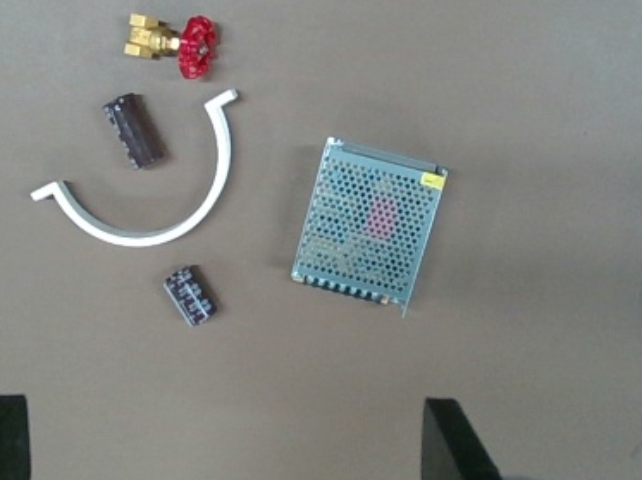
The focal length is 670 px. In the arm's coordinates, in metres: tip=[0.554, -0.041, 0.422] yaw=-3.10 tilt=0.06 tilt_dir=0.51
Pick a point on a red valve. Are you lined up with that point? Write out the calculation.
Red valve: at (198, 38)
Where the gripper would land: (282, 197)
Gap right in the picture ≈ -0.062 m
Gap up in the picture ≈ 0.135 m
Picture right, in the arm's axes = (cos(yaw), sin(yaw)) = (cos(-3.10), sin(-3.10)) = (-0.999, -0.042)
Picture up, in the arm's axes = (-sin(yaw), cos(yaw)) = (0.042, -0.999)
Move = gap right × picture right + gap up × picture up = -0.062 × (-0.999, -0.042) + 0.135 × (0.042, -0.999) = (0.068, -0.132) m
Target = tip + move = (0.554, -0.041) + (0.068, -0.132) = (0.622, -0.173) m
Distance to move = √(0.068² + (-0.132)²) = 0.148 m
Lined up (within 0.02 m)? 0.148 ≥ 0.02, so no
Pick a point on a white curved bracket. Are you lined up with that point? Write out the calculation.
White curved bracket: at (57, 191)
Where the gripper would land: (282, 197)
Gap right in the picture ≈ -0.193 m
Gap up in the picture ≈ 0.010 m
Picture right, in the arm's axes = (cos(yaw), sin(yaw)) = (cos(-3.10), sin(-3.10)) = (-0.999, -0.042)
Picture up, in the arm's axes = (-sin(yaw), cos(yaw)) = (0.042, -0.999)
Move = gap right × picture right + gap up × picture up = -0.193 × (-0.999, -0.042) + 0.010 × (0.042, -0.999) = (0.193, -0.002) m
Target = tip + move = (0.554, -0.041) + (0.193, -0.002) = (0.747, -0.043) m
Distance to move = √(0.193² + (-0.002)²) = 0.193 m
Lined up (within 0.02 m)? 0.193 ≥ 0.02, so no
